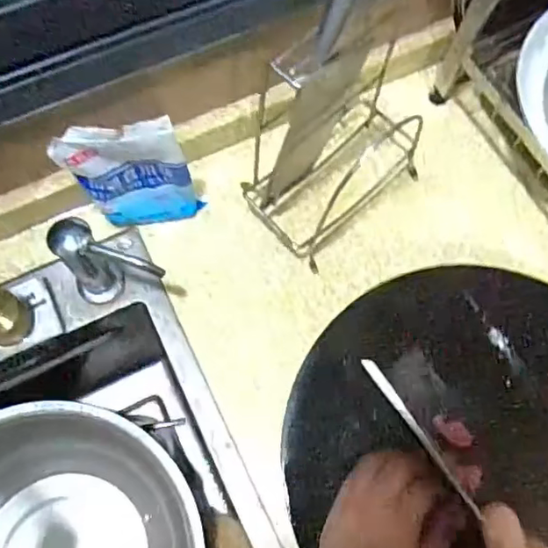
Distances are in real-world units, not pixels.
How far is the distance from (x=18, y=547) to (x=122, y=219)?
0.417 meters

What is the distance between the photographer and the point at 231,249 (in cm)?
60.2

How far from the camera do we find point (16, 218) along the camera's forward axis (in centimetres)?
66.2

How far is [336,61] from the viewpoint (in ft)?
1.420

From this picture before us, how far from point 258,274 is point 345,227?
0.343 ft

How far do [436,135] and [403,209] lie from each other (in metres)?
0.099

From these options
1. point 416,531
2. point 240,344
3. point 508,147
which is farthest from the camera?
point 508,147

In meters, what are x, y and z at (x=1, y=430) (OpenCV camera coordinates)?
(-0.311, 0.179, 0.669)

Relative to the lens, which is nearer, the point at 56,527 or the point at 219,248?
the point at 219,248

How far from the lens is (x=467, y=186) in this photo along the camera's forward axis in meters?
0.635

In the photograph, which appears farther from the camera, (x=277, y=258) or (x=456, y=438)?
(x=277, y=258)

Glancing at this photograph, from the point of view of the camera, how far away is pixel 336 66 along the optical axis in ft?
1.424

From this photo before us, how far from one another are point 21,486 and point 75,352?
205mm

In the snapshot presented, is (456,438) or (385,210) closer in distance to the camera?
(456,438)

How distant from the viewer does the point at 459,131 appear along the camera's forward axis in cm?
65.7

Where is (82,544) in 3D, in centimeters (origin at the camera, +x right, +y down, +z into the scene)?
(-23.6, 33.5, 72.5)

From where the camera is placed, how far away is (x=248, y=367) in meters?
0.573

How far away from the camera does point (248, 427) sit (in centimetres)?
55.2

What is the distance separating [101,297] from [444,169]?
38.8 cm

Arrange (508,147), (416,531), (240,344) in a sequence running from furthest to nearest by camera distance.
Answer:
1. (508,147)
2. (240,344)
3. (416,531)

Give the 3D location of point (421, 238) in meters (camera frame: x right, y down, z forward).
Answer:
(0.155, -0.037, 0.616)

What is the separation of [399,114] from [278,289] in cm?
24.6

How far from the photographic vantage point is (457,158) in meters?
0.644
